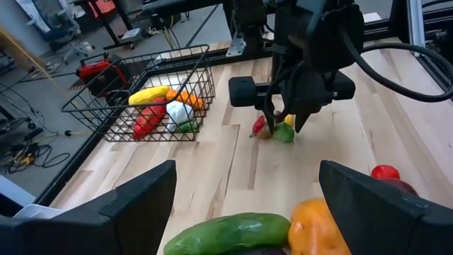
Operator: The gripper should point straight at the cucumber at (226, 232). How far must it move in each in-plane direction (inches)?
Robot: Left: 0.5 in; down: 6.2 in.
Operator: From the tips of the fingers, how far forward along the approach axis is the cucumber at (226, 232) (inches)?
Robot: 4.9 in.
